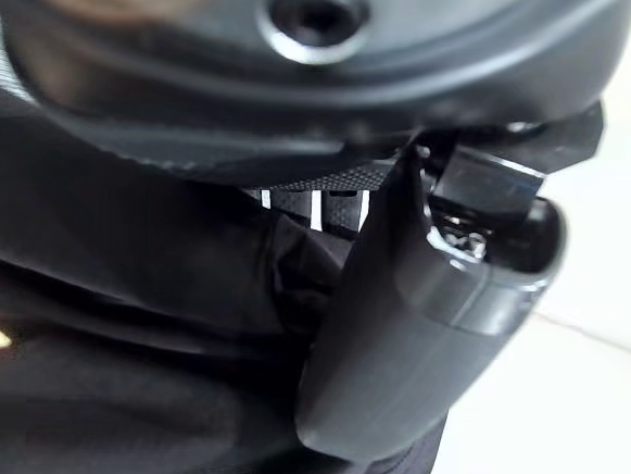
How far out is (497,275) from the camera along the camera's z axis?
48 millimetres

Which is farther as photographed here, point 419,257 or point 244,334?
point 244,334

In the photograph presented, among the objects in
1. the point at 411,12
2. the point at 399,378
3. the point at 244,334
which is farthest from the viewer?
the point at 244,334

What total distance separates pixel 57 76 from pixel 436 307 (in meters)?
0.065

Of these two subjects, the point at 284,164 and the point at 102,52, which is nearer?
the point at 102,52

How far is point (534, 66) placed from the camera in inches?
1.71

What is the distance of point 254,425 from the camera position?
0.083 meters

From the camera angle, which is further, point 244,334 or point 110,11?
point 244,334

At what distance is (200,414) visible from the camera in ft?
0.269

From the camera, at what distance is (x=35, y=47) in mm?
45

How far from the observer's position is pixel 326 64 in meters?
0.044

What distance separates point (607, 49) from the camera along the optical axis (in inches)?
1.73

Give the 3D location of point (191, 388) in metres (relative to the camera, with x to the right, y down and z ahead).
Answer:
(-0.032, 0.039, 0.084)

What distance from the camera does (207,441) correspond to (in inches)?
3.17

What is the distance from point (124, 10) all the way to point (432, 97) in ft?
0.130

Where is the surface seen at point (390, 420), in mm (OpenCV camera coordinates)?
(16, 39, 68)

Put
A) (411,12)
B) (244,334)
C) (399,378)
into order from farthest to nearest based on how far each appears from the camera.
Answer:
(244,334) > (399,378) > (411,12)

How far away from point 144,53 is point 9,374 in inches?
3.70

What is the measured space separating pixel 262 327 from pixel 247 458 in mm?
33

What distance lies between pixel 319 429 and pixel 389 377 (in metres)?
0.025

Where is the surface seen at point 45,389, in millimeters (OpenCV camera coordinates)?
(-70, 40, 85)

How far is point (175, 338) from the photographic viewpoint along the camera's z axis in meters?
0.088

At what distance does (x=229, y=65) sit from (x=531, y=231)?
0.055 meters
